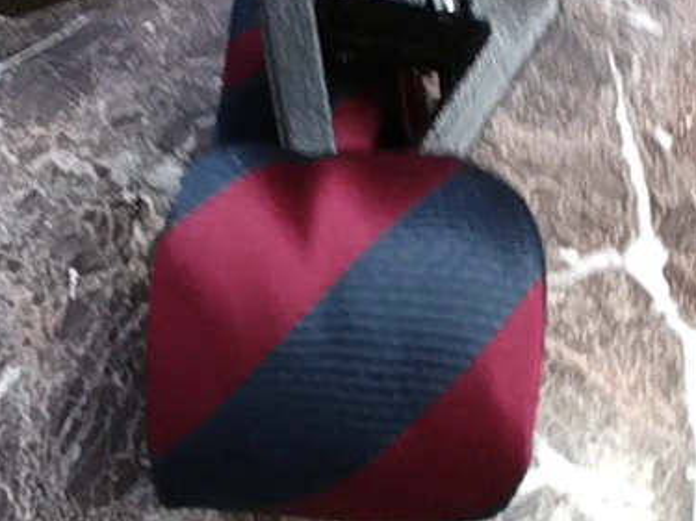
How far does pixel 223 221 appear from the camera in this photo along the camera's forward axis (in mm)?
74

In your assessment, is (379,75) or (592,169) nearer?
(379,75)

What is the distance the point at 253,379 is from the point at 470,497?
3.3cm

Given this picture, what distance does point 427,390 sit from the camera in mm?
73

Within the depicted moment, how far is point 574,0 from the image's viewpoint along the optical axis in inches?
9.54

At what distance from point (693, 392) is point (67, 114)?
19.3cm

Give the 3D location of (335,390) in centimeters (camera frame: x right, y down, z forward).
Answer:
(-0.1, 1.5, 7.3)

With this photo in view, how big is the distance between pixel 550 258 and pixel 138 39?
0.503ft

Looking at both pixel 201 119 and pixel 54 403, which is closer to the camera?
pixel 54 403

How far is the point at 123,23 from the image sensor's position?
212 millimetres

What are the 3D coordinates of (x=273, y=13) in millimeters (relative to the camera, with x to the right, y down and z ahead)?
(-13, -46, 111)

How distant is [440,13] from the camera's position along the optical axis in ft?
0.387

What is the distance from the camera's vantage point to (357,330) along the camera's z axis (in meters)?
0.073

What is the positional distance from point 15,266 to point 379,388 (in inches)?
4.55

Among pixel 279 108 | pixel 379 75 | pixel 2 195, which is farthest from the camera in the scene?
pixel 2 195

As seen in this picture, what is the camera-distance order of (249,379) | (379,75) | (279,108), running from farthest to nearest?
(379,75), (279,108), (249,379)

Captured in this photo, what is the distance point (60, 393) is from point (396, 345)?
0.090 meters

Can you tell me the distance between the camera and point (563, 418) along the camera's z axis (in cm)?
13.3

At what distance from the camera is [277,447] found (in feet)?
0.245

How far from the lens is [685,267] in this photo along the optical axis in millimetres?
161

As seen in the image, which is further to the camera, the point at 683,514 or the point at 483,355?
the point at 683,514

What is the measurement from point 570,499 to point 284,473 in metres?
0.075

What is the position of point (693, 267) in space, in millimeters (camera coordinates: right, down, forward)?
(97, 1, 161)
